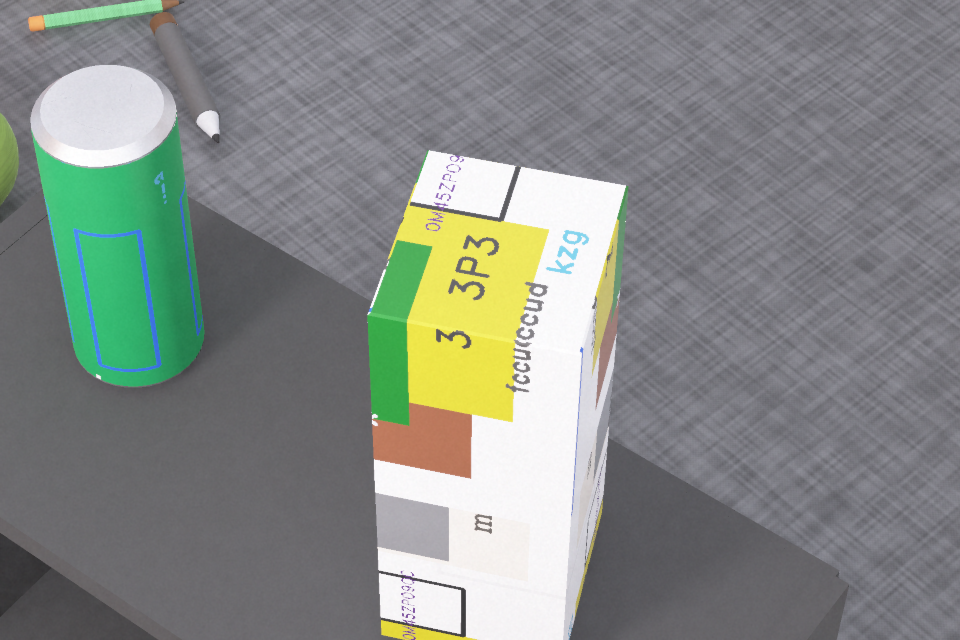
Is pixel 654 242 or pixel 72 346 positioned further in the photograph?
pixel 654 242

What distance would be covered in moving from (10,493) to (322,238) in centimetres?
42.9

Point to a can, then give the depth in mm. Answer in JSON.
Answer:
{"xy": [120, 223], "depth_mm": 852}

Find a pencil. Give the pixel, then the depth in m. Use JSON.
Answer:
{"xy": [100, 14], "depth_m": 1.407}

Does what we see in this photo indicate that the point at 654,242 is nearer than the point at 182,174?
No

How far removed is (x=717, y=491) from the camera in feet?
3.89

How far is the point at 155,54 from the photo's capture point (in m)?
1.40

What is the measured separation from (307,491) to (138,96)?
167 millimetres

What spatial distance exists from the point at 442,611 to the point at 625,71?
0.62 m

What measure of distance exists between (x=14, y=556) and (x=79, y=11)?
16.91 inches

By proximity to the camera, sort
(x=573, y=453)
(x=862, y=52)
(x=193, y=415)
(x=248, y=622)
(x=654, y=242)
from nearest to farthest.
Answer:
(x=573, y=453)
(x=248, y=622)
(x=193, y=415)
(x=654, y=242)
(x=862, y=52)

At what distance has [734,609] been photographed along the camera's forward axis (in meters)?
0.86

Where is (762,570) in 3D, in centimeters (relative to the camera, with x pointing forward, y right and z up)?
(87.4, 10.7, -9.5)

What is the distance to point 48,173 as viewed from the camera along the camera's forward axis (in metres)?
0.84

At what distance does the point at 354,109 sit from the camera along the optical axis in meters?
1.36

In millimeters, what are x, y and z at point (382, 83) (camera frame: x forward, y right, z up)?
(1380, -58, 141)

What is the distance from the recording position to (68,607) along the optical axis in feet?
3.68

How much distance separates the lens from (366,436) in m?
0.91

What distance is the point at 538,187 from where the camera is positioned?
2.464 ft
